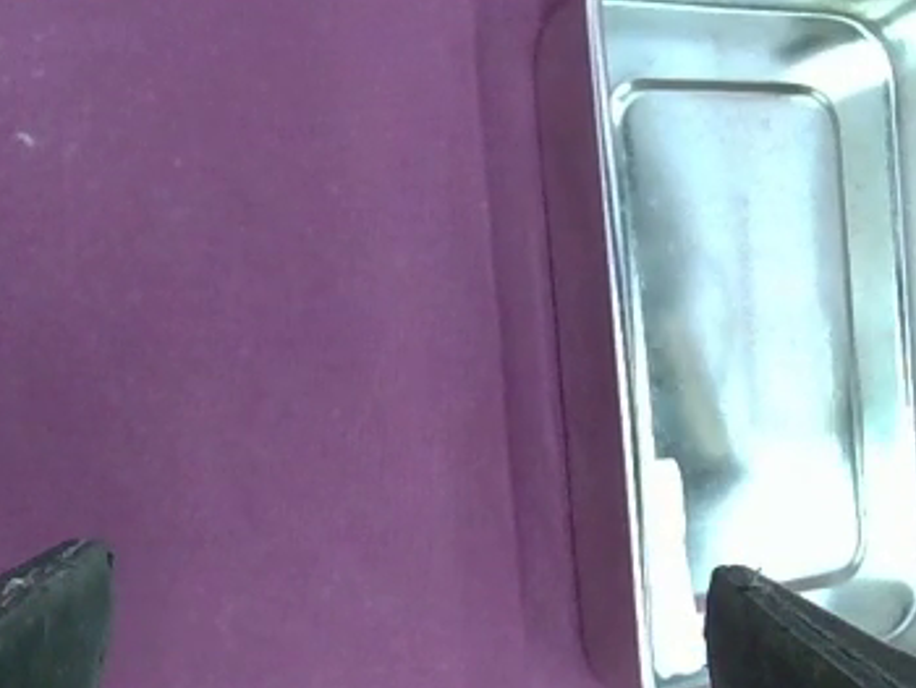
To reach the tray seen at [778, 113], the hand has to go right.
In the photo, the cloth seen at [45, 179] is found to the left of the gripper.
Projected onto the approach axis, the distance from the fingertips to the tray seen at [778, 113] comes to 23.3 centimetres.
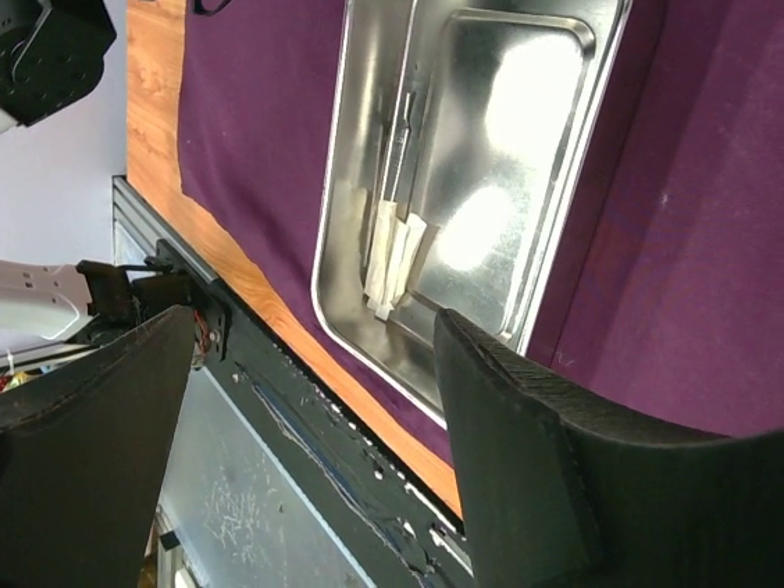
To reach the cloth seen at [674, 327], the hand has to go right.
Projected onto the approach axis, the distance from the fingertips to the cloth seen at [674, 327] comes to 4.2 centimetres.
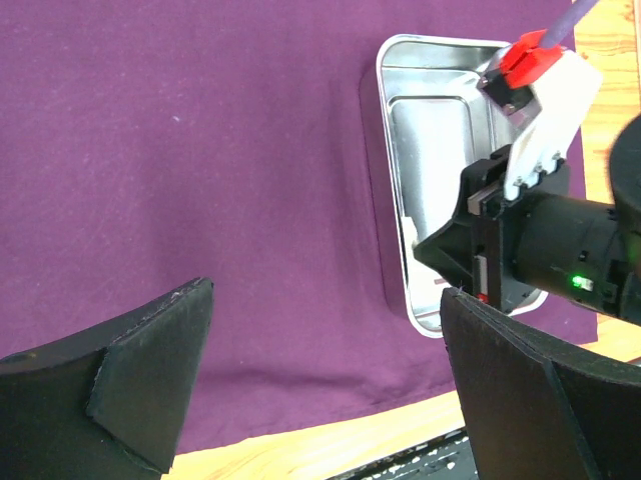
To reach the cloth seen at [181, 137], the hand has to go left.
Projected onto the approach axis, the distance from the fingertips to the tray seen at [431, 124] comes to 23.7 centimetres.
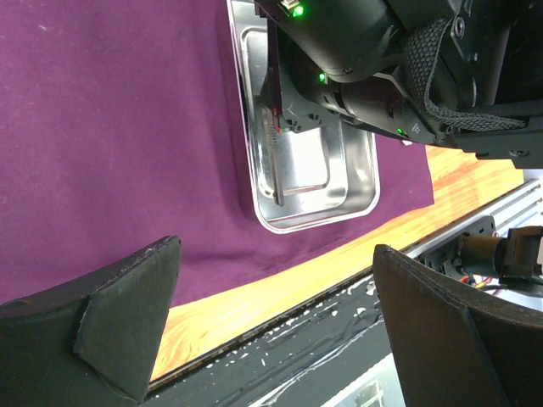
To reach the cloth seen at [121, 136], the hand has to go left.
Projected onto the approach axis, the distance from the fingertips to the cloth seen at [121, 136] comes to 13.7 centimetres.
